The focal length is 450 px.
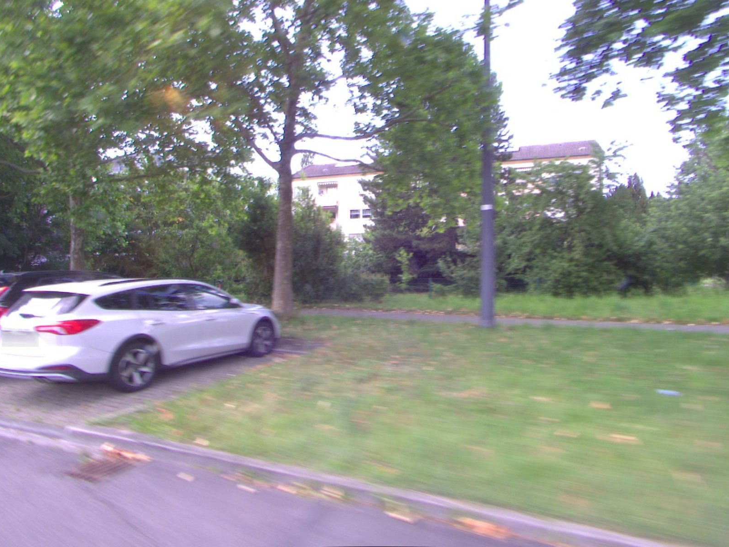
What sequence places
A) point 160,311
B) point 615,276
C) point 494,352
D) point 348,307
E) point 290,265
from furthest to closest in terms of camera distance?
point 615,276 > point 348,307 > point 290,265 > point 494,352 > point 160,311

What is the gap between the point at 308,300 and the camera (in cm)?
1900

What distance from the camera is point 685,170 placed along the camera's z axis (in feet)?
71.6

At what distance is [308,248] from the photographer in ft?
63.3

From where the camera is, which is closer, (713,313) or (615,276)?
(713,313)

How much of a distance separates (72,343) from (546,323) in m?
10.2

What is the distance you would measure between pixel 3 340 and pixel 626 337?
36.1ft

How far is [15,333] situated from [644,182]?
5242 centimetres

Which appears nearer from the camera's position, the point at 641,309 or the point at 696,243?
the point at 641,309

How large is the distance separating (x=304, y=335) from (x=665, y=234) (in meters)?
19.3

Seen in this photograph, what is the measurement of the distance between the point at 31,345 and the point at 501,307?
13.7 metres

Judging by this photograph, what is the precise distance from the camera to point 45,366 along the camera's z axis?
5.40 meters

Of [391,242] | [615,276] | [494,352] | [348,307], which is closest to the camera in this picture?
[494,352]

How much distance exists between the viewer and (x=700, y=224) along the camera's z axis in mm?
18963

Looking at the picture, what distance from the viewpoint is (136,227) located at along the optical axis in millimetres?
36960

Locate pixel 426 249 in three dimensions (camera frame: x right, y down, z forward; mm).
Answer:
(3567, -1319, 25555)

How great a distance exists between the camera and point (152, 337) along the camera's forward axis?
6271mm

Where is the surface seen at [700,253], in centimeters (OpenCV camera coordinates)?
(1424, -80, 1855)

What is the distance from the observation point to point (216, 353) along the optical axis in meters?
7.48

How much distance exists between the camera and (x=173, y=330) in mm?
6682

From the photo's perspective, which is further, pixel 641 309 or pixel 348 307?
pixel 348 307

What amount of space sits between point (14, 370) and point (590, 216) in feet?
65.2

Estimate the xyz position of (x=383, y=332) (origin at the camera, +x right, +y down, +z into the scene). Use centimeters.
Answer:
(45, 130, 1021)
